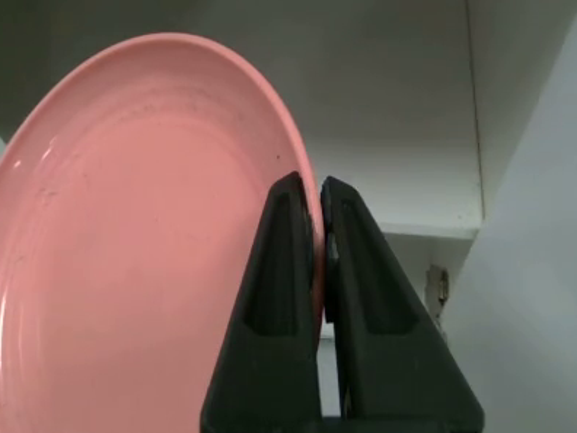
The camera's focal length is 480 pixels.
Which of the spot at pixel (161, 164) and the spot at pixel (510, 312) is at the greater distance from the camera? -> the spot at pixel (510, 312)
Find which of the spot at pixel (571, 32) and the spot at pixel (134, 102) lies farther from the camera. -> the spot at pixel (571, 32)
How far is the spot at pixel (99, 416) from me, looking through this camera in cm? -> approx. 15.8 centimeters
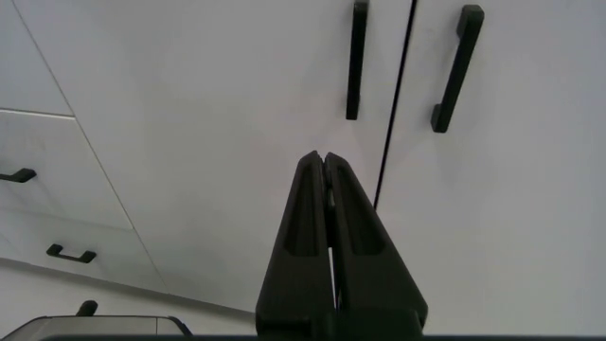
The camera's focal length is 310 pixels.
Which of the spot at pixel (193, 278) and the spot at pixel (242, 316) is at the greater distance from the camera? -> the spot at pixel (242, 316)
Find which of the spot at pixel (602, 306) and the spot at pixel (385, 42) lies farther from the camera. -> the spot at pixel (602, 306)
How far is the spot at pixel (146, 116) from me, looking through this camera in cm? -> approx. 35.7 centimeters
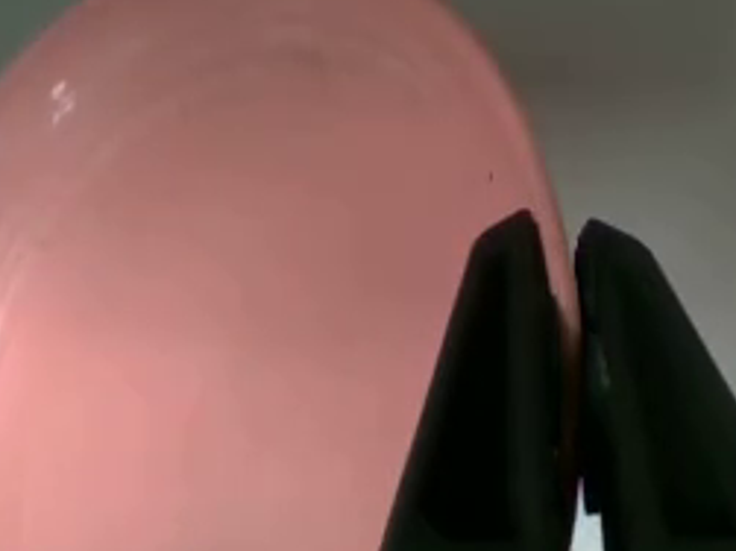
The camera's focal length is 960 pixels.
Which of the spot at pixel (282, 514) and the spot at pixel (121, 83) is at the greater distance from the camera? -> the spot at pixel (121, 83)
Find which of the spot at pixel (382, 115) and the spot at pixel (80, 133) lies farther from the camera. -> the spot at pixel (80, 133)
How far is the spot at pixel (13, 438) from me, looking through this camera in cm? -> approx. 19.4 centimeters
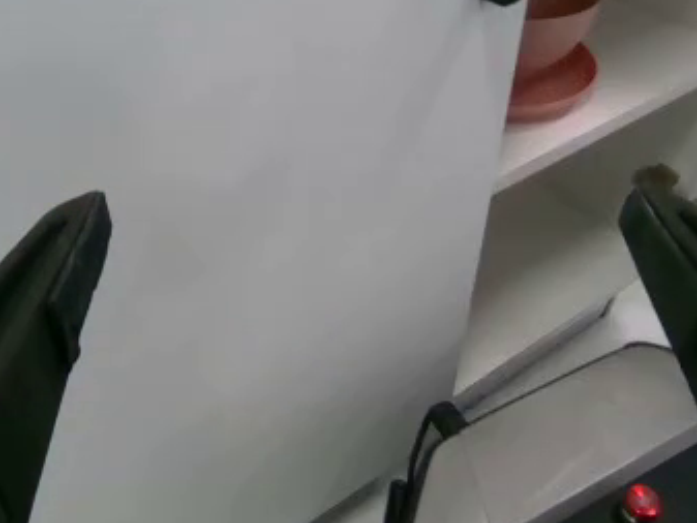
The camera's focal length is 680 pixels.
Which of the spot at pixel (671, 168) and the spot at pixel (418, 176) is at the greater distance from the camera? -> the spot at pixel (671, 168)
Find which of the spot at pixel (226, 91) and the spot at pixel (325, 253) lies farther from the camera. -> the spot at pixel (325, 253)
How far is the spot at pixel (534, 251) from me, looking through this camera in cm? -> approx. 84.2 centimeters
